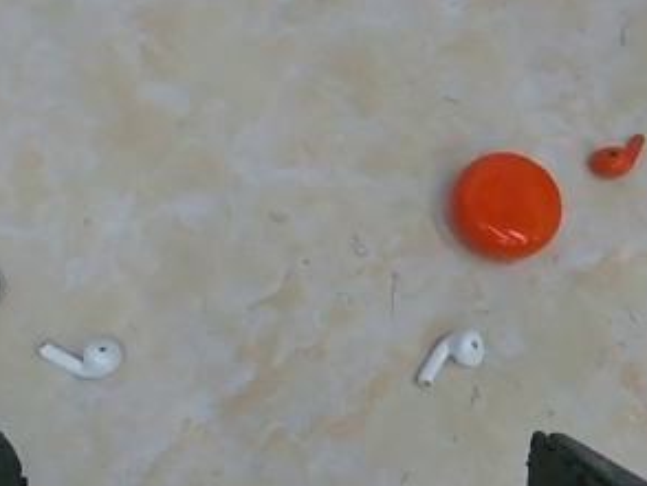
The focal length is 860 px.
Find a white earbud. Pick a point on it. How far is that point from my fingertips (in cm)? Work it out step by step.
Where the fingertips would meet: pixel (276, 457), depth ≈ 14.9 cm
White earbud: pixel (100, 357), depth ≈ 34.4 cm
Ahead = object depth − fingertip depth = 34.4 − 14.9 = 19.5 cm
Right of the fingertips ≈ -6.9 cm
Down from the fingertips ≈ -1.5 cm
Distance = √(ahead² + right² + down²) = √(19.5² + (-6.9)² + (-1.5)²) = 20.7 cm
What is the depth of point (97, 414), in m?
0.344
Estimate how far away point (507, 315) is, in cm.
37.6
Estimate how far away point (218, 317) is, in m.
0.362
